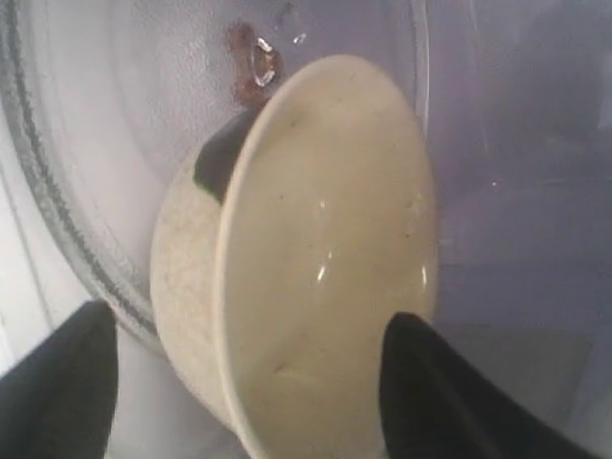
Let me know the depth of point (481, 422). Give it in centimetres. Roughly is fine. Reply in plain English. The camera sees point (481, 422) at a depth of 9 centimetres.
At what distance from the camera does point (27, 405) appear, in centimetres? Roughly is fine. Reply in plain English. Point (27, 405) has a depth from the camera of 8 centimetres.
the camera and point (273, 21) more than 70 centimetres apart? Nope.
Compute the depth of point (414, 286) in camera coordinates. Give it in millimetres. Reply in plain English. The distance from the camera to point (414, 286) is 260 millimetres.
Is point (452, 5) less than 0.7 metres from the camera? Yep.
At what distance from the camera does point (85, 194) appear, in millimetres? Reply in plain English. The z-distance from the camera to point (85, 194) is 190 millimetres.
